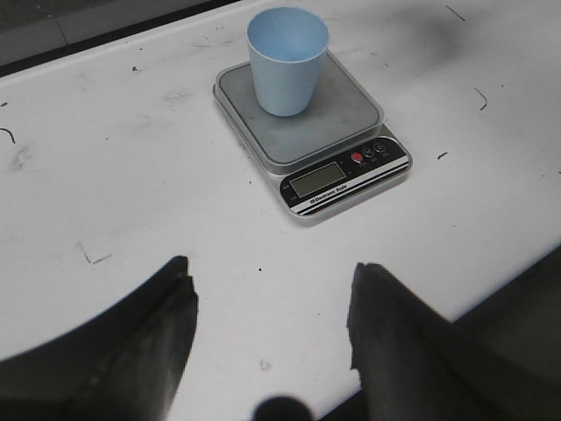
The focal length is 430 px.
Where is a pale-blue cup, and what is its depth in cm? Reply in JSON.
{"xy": [287, 37], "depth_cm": 42.9}
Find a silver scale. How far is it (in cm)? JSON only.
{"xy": [330, 157], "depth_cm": 43.9}
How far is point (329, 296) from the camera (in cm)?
38.3
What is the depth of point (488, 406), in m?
0.063
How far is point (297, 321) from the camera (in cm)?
37.0
